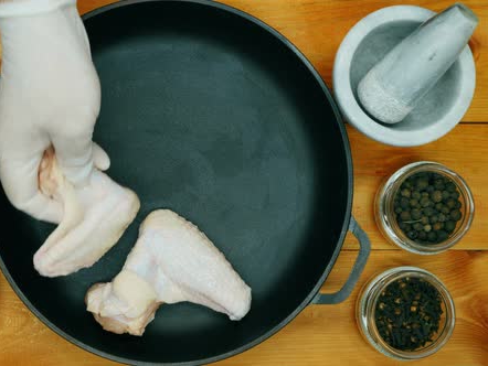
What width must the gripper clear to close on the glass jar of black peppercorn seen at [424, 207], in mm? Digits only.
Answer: 74
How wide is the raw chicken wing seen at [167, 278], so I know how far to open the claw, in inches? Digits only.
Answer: 2.6
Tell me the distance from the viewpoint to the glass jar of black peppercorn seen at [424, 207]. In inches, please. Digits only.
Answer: 25.8
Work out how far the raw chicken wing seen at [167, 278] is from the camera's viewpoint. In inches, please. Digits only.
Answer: 25.6
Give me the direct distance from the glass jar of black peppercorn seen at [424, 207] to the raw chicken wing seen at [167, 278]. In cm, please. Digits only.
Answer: 19.8
